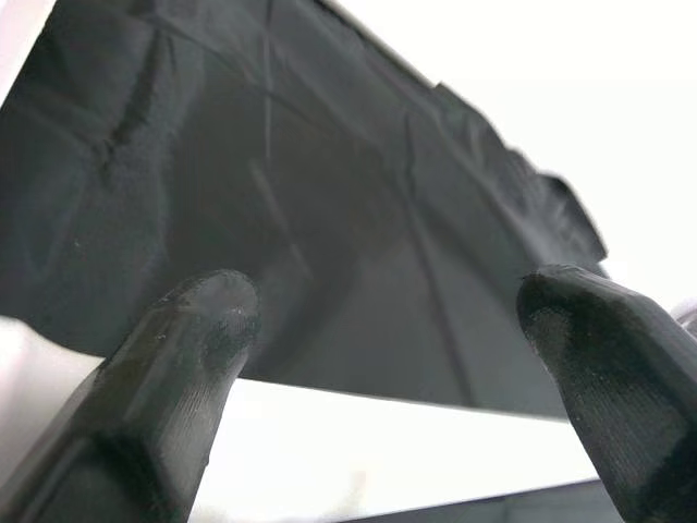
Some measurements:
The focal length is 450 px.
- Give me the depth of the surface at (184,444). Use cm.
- 6.6cm
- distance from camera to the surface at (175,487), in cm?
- 6.5cm
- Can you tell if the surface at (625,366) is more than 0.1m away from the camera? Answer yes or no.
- no
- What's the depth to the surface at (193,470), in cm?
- 7.1cm
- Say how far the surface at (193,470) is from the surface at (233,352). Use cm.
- 2.2cm
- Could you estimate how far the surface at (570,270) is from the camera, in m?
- 0.088m
